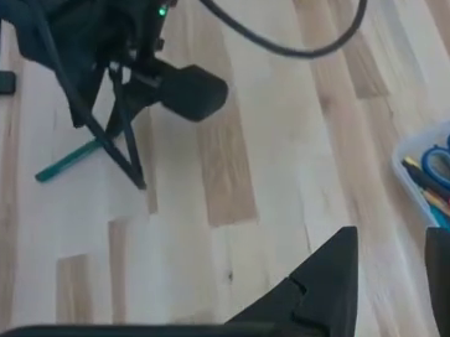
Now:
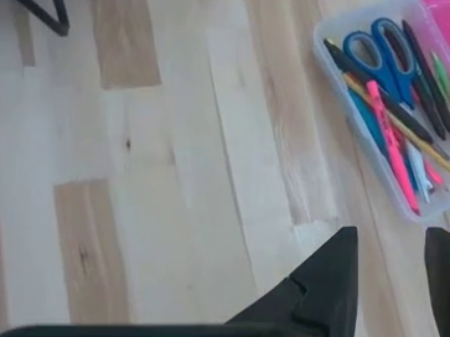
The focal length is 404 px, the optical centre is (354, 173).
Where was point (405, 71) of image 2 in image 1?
out of view
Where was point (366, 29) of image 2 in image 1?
[442, 143]
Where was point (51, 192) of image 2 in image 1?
hidden
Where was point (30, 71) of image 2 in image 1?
[153, 218]
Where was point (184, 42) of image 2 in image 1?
[276, 176]
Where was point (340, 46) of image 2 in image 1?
[418, 164]
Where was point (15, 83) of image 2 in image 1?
[142, 230]
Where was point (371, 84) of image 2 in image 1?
out of view
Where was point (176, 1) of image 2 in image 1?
[269, 140]
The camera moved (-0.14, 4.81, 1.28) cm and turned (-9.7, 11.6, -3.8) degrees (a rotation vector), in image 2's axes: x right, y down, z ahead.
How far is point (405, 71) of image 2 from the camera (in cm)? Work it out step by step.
In image 1: out of view, so can't triangulate
Estimated depth ≈ 42.0 cm
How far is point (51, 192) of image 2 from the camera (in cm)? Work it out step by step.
In image 1: hidden, so can't triangulate
Estimated depth ≈ 30.7 cm
